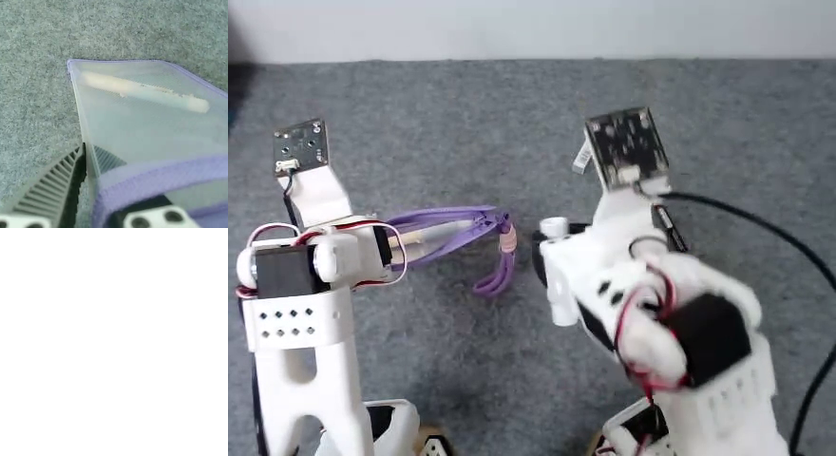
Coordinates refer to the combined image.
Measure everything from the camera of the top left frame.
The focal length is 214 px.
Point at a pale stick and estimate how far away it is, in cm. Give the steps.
Pixel: (143, 91)
Endpoints: (83, 79), (210, 106)
Span in the image = √((210 − 83)² + (106 − 79)²) = 130 px
True span ≈ 14.9 cm
Depth = focal length × true span ÷ span in the image = 214 × 14.9 ÷ 130 = 24.5 cm
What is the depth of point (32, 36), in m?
0.261
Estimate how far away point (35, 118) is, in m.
0.259
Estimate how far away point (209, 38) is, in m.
0.286
